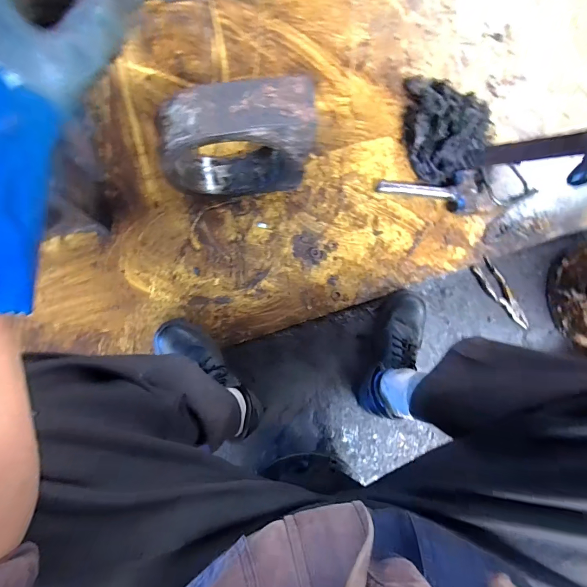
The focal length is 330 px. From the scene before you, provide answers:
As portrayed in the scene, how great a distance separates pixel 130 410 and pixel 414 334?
1.878 ft

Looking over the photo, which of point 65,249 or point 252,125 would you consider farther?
point 65,249

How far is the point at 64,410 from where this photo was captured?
263mm

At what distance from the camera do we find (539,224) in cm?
81.3

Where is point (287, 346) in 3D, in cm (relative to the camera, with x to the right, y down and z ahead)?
(-1.4, 11.4, 72.5)

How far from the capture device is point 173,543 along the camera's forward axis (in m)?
0.306

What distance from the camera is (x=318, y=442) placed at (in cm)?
71.9

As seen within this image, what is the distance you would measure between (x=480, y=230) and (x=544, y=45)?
499 mm

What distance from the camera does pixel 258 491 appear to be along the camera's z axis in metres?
0.377

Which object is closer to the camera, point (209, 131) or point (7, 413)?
point (7, 413)

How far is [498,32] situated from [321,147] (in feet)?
1.772

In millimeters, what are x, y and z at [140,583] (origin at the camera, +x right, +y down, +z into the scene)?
(-129, 244, 282)

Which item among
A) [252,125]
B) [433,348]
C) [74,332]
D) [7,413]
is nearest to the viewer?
[7,413]

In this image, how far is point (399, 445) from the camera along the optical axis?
2.451 ft

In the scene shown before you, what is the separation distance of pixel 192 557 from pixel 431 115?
859 millimetres

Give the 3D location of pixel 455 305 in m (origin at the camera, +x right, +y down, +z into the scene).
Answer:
(0.379, 0.029, 0.783)

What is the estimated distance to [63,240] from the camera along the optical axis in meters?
0.691

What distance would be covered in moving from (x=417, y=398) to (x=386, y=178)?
48.3 centimetres

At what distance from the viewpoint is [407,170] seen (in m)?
0.778

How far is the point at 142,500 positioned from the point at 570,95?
113.7 centimetres

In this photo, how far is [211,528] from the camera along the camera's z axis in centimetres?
33.2

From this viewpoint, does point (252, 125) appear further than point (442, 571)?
Yes

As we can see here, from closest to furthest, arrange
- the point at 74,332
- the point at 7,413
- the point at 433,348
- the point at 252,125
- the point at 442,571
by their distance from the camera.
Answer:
1. the point at 7,413
2. the point at 442,571
3. the point at 252,125
4. the point at 74,332
5. the point at 433,348
